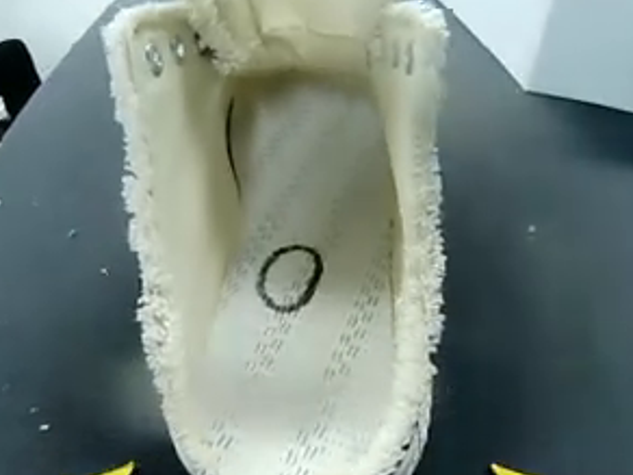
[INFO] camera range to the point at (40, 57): 1398 mm.
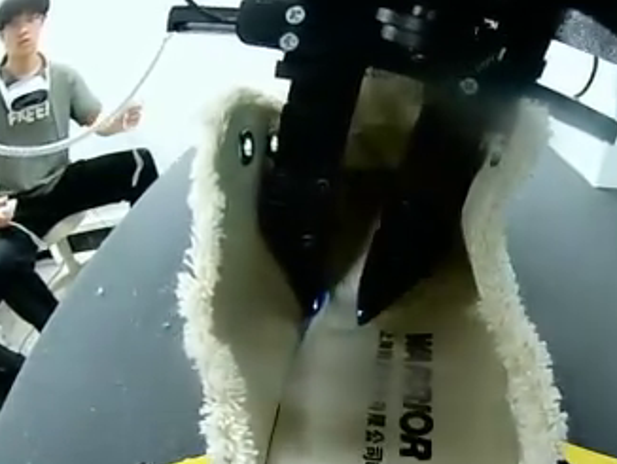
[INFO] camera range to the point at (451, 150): 110 mm.
